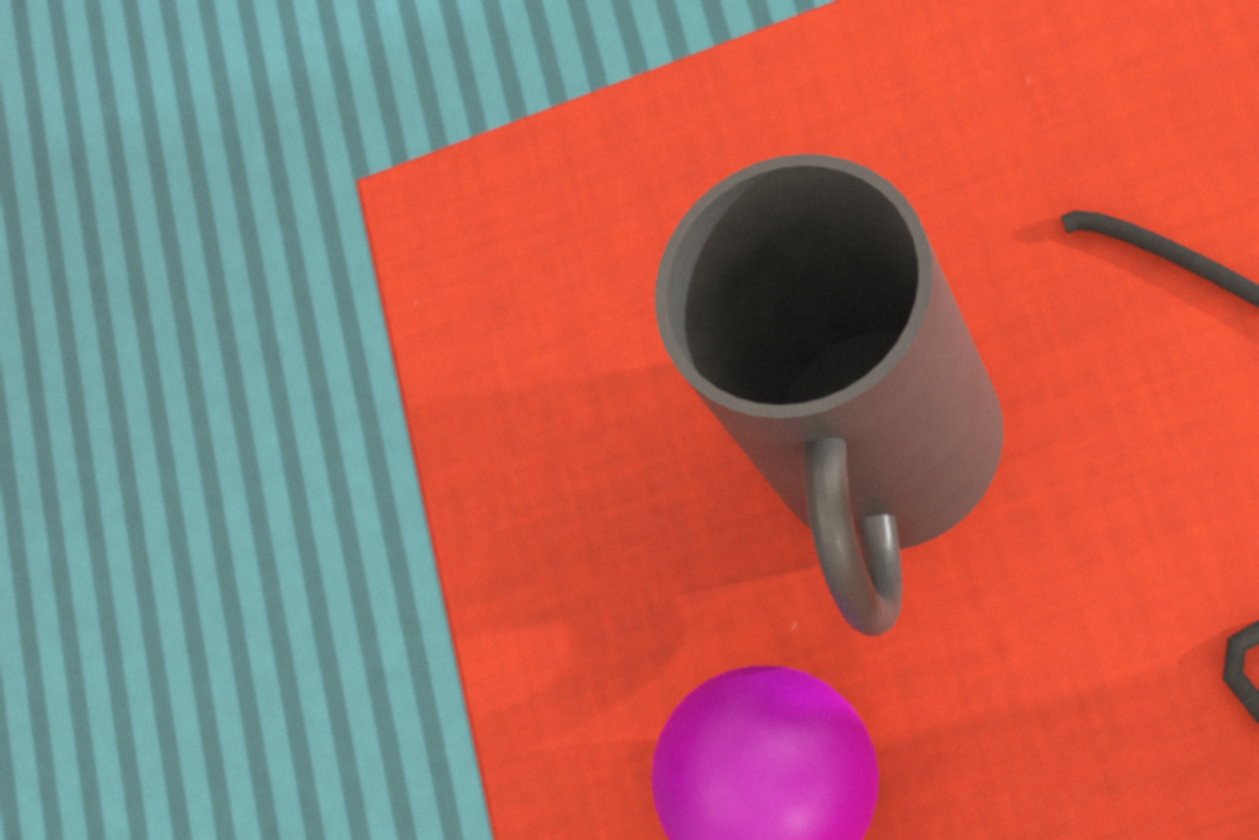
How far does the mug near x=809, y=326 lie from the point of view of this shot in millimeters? 601 mm
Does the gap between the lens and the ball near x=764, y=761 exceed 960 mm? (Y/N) N
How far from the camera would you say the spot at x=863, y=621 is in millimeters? 525 mm
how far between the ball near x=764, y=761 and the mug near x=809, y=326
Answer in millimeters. 128 mm
